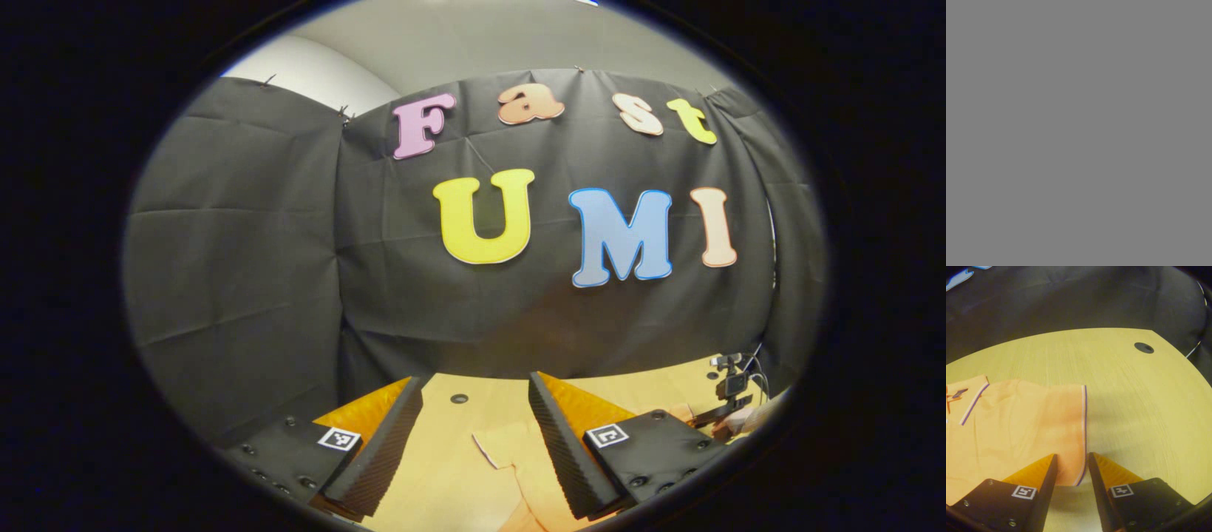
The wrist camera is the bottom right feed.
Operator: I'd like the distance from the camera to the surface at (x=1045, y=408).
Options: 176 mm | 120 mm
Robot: 176 mm
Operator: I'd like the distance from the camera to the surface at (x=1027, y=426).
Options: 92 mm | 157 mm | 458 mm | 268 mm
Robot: 157 mm
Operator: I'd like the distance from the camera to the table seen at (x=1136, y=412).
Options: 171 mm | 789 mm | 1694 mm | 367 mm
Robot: 171 mm
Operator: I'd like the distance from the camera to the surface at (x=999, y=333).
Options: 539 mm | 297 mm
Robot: 297 mm
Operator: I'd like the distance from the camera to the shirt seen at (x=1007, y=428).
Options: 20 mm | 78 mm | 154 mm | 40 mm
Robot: 154 mm
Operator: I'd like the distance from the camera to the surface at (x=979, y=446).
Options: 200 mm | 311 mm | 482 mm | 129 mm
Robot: 129 mm
